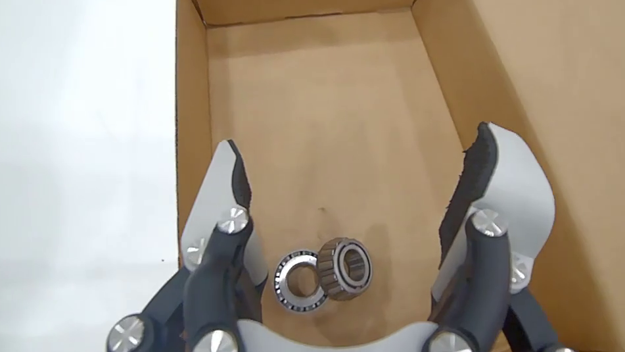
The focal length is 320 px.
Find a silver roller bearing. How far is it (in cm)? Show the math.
Pixel: (345, 267)
Edges: (344, 237), (344, 300)
Size in pixels = 300 - 237 = 63 px
Actual size ≈ 3.6 cm
Distance = focal length · actual size / size in pixels = 320 · 3.6 / 63 = 18.3 cm
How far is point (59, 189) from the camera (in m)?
0.221
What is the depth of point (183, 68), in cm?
20.8
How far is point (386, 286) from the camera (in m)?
0.211
